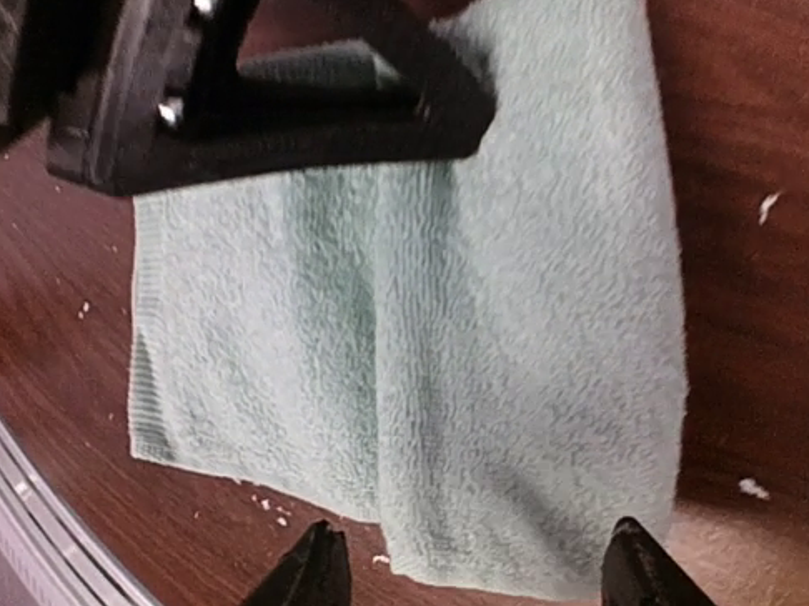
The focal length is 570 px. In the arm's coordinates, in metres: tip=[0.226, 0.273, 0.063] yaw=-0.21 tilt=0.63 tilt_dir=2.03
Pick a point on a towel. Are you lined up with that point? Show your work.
Towel: at (431, 350)
Spot straight below the gripper: (518, 503)
Error right in the picture ≈ -0.019 m
Error up in the picture ≈ 0.035 m
Picture right, in the arm's axes = (cos(yaw), sin(yaw)) = (cos(-0.21), sin(-0.21)) = (0.978, -0.208)
Picture up, in the arm's axes = (-sin(yaw), cos(yaw)) = (0.208, 0.978)
Move = error right × picture right + error up × picture up = -0.019 × (0.978, -0.208) + 0.035 × (0.208, 0.978) = (-0.011, 0.038) m
Goal = tip + move = (0.226, 0.273) + (-0.011, 0.038) = (0.215, 0.311) m
Distance to move = √((-0.011)² + 0.038²) = 0.040 m
Lined up (within 0.02 m)? 0.040 ≥ 0.02, so no
